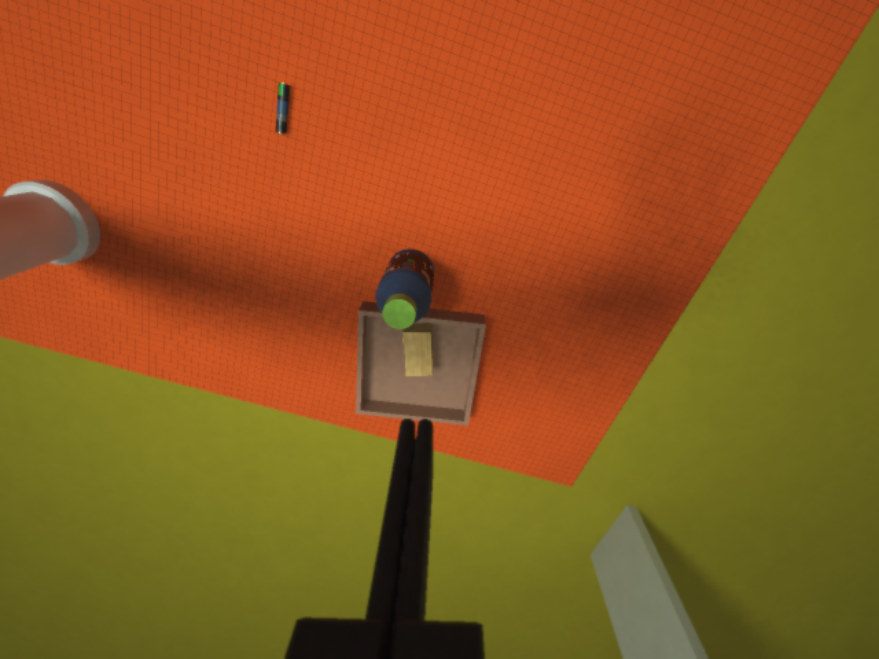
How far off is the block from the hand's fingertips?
36.8 centimetres
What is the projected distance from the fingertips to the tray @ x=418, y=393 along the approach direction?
36.8 centimetres
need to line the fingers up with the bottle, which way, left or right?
left
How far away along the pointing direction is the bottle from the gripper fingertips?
26.5 centimetres
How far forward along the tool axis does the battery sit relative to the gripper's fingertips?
34.8 centimetres
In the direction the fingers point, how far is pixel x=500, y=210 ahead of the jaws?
36.2 centimetres
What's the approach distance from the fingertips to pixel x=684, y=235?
36.2 centimetres
